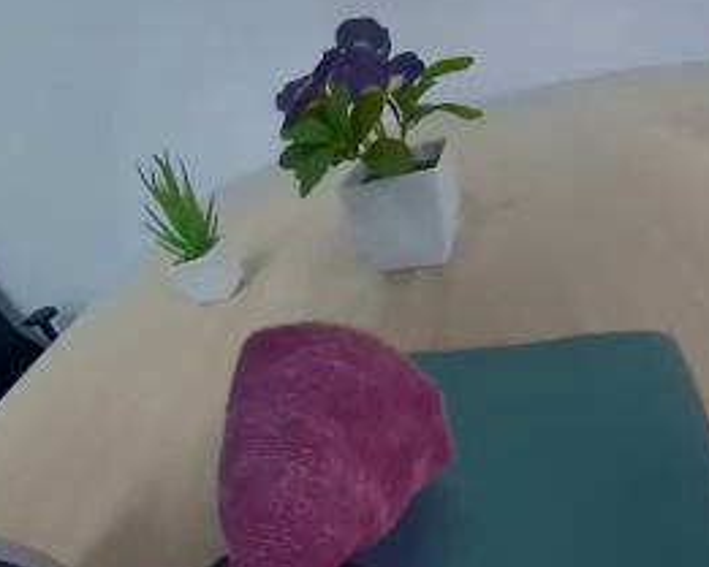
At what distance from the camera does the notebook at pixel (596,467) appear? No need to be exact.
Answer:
123 millimeters.
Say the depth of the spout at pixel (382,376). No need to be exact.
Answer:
Spout not found.
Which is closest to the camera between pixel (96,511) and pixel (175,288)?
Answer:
Pixel (96,511).
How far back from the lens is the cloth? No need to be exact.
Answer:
91 millimeters.
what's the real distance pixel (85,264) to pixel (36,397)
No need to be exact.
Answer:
1025 millimeters.
